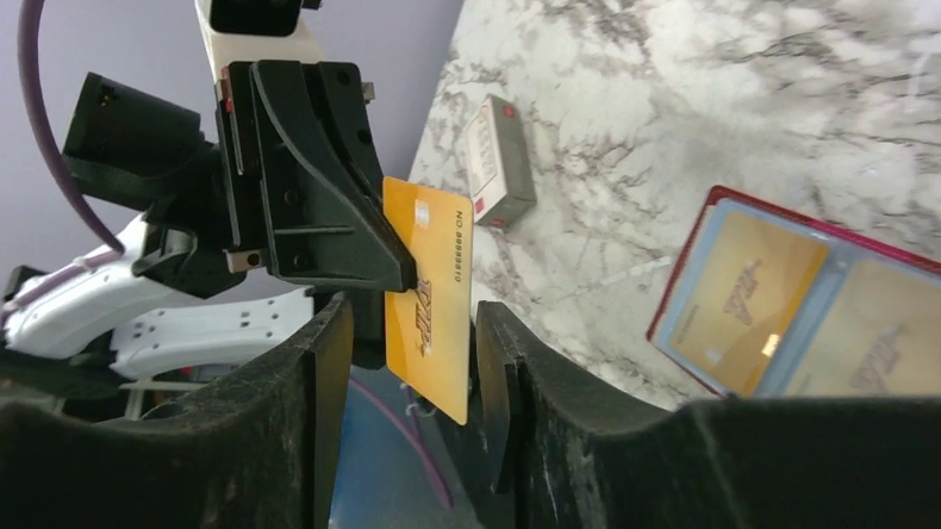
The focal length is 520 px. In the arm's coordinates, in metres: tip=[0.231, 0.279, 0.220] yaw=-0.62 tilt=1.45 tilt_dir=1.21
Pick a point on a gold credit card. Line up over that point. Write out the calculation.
Gold credit card: at (872, 355)
Spot straight below the gripper: (815, 361)
Offset right in the picture ≈ 0.023 m
Offset up in the picture ≈ -0.001 m
Picture right, in the arm's axes = (cos(yaw), sin(yaw)) = (cos(-0.62), sin(-0.62)) = (0.814, -0.581)
Picture up, in the arm's axes = (-sin(yaw), cos(yaw)) = (0.581, 0.814)
Move = offset right × picture right + offset up × picture up = 0.023 × (0.814, -0.581) + (-0.001) × (0.581, 0.814) = (0.018, -0.014) m
New position = tip + move = (0.231, 0.279) + (0.018, -0.014) = (0.249, 0.265) m
Length of the move = √(0.018² + (-0.014)²) = 0.023 m
Lined up before moving (within 0.02 m)? 0.023 ≥ 0.02, so no
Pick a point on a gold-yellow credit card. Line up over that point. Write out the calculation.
Gold-yellow credit card: at (430, 216)
Spot straight below the gripper: (815, 361)
Offset right in the picture ≈ -0.015 m
Offset up in the picture ≈ 0.041 m
Picture right, in the arm's axes = (cos(yaw), sin(yaw)) = (cos(-0.62), sin(-0.62)) = (0.814, -0.581)
Picture up, in the arm's axes = (-sin(yaw), cos(yaw)) = (0.581, 0.814)
Move = offset right × picture right + offset up × picture up = -0.015 × (0.814, -0.581) + 0.041 × (0.581, 0.814) = (0.012, 0.042) m
New position = tip + move = (0.231, 0.279) + (0.012, 0.042) = (0.243, 0.321) m
Length of the move = √(0.012² + 0.042²) = 0.044 m
Lined up before moving (within 0.02 m)? 0.044 ≥ 0.02, so no
